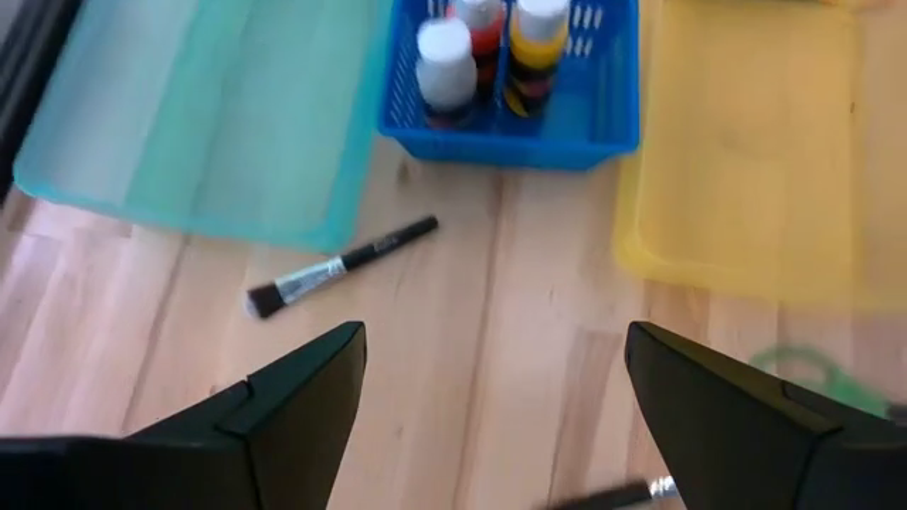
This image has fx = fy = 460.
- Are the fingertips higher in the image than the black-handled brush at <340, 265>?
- No.
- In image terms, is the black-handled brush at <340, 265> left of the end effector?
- Yes
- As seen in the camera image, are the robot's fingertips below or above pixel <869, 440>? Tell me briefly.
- The robot's fingertips appear above pixel <869, 440> in the camera image.
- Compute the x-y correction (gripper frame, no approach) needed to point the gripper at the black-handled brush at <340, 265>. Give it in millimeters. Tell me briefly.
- It's 87 millimeters left and 50 millimeters down.
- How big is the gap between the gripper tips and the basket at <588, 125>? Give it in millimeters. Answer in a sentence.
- The distance separating the basket at <588, 125> from the fingertips is 258 millimeters.
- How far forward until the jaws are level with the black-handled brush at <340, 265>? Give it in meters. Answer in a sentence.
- The approach depth from the fingertips to the black-handled brush at <340, 265> is about 0.183 meters.
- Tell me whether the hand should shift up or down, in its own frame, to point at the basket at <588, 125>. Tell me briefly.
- It's up in the gripper's frame.
